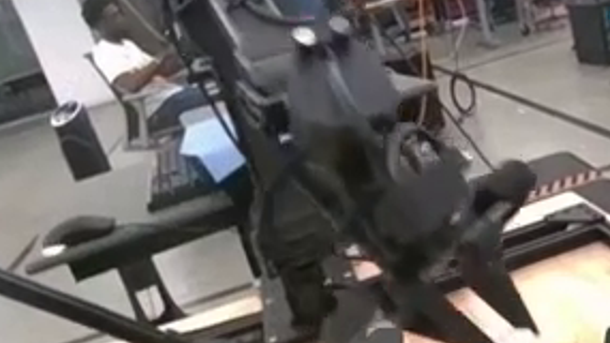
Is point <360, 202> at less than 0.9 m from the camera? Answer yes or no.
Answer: Yes.
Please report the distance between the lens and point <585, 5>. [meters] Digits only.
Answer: 5.32
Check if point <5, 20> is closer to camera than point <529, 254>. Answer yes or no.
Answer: No.
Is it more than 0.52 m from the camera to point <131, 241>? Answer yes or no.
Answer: Yes.
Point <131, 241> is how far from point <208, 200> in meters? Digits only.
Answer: 0.15
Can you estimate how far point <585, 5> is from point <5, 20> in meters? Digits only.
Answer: 4.39
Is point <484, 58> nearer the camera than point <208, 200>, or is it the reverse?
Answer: point <208, 200>
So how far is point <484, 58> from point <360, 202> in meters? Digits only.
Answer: 6.31
